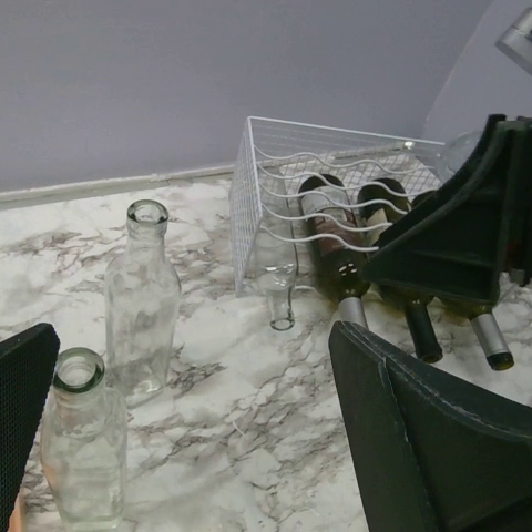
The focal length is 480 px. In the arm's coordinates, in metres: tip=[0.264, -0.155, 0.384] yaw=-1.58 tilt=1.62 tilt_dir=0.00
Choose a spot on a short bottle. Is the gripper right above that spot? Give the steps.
Short bottle: pixel (83, 443)
Where the gripper would land: below the picture
Gap right in the picture ≈ -0.045 m
Gap up in the picture ≈ 0.034 m
Picture right, in the arm's axes = (cos(yaw), sin(yaw)) = (cos(-1.58), sin(-1.58)) = (-0.009, -1.000)
Picture up, in the arm's axes = (-sin(yaw), cos(yaw)) = (1.000, -0.009)
Move = gap right * picture right + gap up * picture up = -0.045 * (-0.009, -1.000) + 0.034 * (1.000, -0.009) = (0.034, 0.045) m
New position = tip + move = (0.264, -0.155) + (0.034, 0.045) = (0.298, -0.110) m
Length of the move = sqrt(0.034^2 + 0.045^2) = 0.056 m
Lined up (within 0.02 m)? 0.056 >= 0.02, so no
